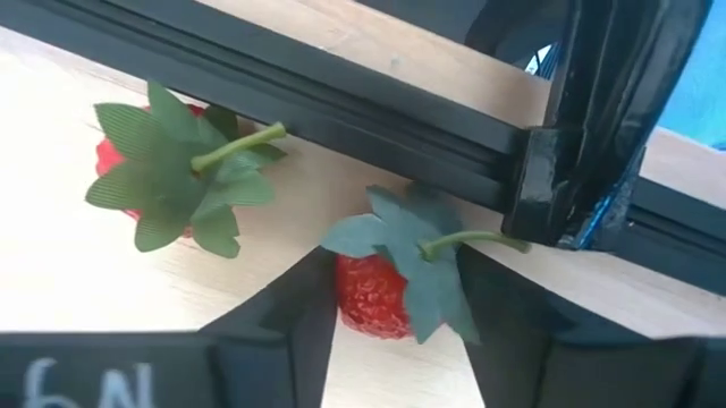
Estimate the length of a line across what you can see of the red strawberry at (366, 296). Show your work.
Real size ≈ 1.7 cm
Endpoints: (337, 299), (403, 293)
Apparent size = √((403 - 337)² + (299 - 293)²) = 66 px
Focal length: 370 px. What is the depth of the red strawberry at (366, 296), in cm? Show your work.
Distance from the camera = focal length · real size / apparent size = 370 · 1.7 / 66 = 9.5 cm
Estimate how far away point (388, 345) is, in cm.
11.4
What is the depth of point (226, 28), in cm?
7.7
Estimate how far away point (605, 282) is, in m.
0.112
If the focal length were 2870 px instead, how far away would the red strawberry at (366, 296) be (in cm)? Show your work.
Distance from the camera = focal length · real size / apparent size = 2870 · 1.7 / 66 = 73.9 cm
